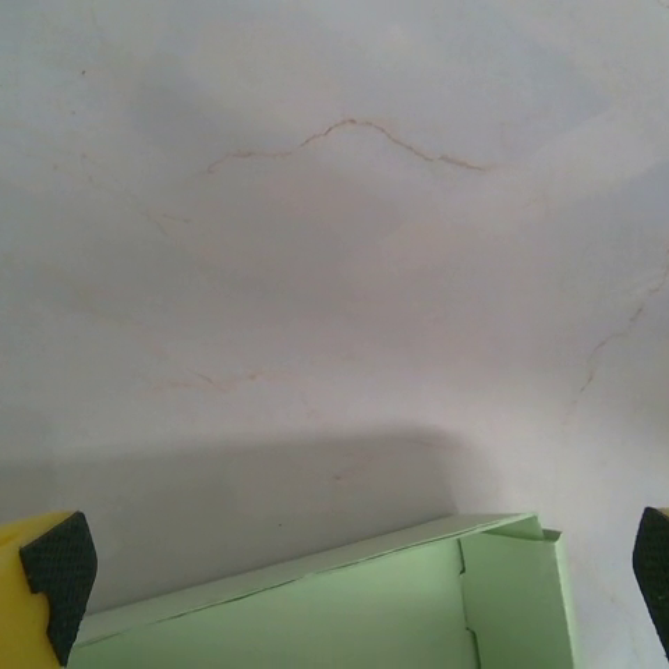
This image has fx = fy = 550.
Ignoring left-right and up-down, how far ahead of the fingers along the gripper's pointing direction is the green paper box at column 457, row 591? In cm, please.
~6.5 cm.

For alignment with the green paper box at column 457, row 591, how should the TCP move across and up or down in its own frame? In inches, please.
1.3 in right, then 3.7 in down.

